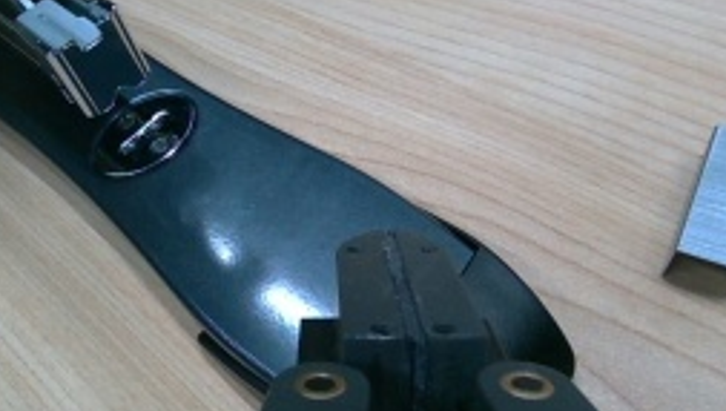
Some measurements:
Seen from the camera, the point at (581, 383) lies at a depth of 117 mm.
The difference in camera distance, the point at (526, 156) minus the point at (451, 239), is 41 mm.
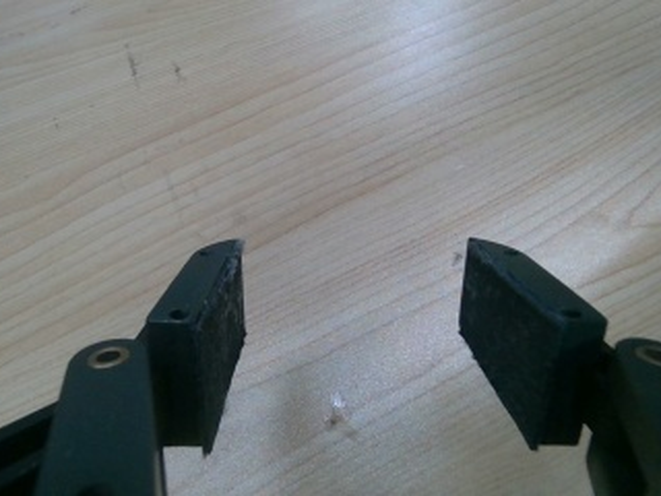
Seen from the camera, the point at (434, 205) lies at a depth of 166 mm.
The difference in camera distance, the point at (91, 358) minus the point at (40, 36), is -184 mm.
